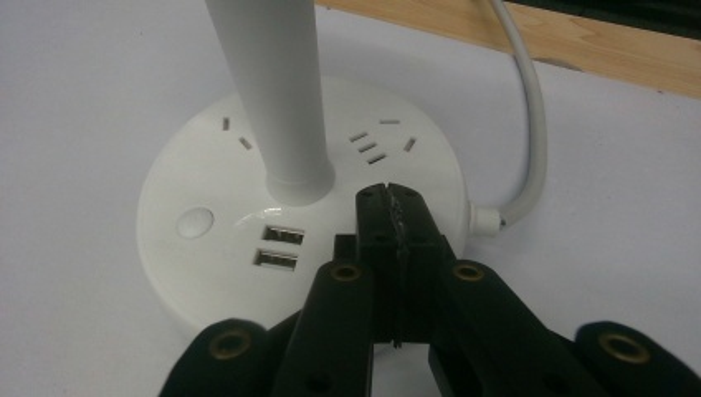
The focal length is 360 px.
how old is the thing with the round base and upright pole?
Can't tell its age from the photo.
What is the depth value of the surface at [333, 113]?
14 cm
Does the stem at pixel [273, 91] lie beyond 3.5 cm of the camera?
yes
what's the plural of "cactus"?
It's "cacti", though "cactuses" is also accepted.
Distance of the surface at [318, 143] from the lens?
11 cm
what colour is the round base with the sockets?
white
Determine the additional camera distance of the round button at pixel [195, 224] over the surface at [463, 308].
6 cm
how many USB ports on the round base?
two
